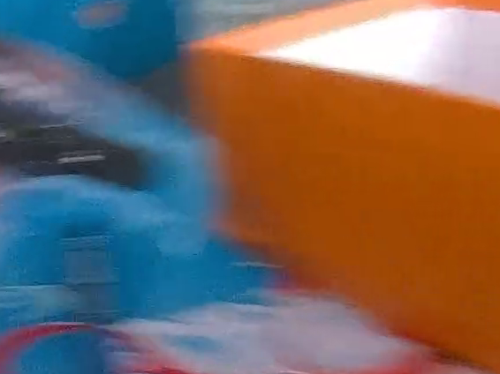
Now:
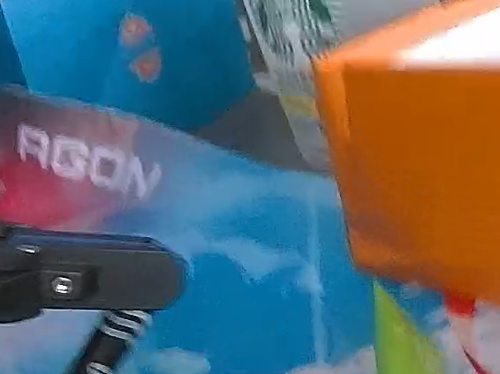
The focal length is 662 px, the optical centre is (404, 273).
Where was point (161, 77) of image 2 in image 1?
[120, 24]
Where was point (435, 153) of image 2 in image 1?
[292, 142]
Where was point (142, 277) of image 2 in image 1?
moved
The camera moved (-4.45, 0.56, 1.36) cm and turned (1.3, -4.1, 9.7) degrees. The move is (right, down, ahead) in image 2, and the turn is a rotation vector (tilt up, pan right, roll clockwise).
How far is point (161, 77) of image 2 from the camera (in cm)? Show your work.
Match in image 1: (120, 24)
Lens distortion: too large to triangulate
Depth by eye ≈ 56.4 cm
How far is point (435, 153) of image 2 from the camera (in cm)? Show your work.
Match in image 1: (292, 142)
Lens distortion: small
Without the rotation = (292, 142) rotated by (-1.3, 4.1, -9.7) degrees = (322, 175)
Parallax in x = 322 − 435 = -113 px
Pixels from centre = 322 − 404 = -82 px
Depth = (focal length × move right − pixels from centre × move ahead) ÷ parallax = (662 × (-4.45) − (-82) × 1.36) ÷ (-113) = (-2945.9 − (-111.52)) ÷ (-113) = -2834.38 ÷ (-113) = 25.1 cm
